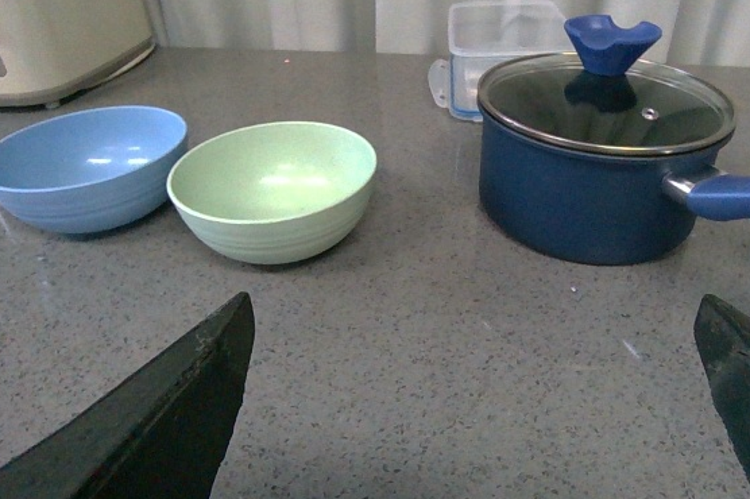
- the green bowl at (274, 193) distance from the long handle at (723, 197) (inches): 12
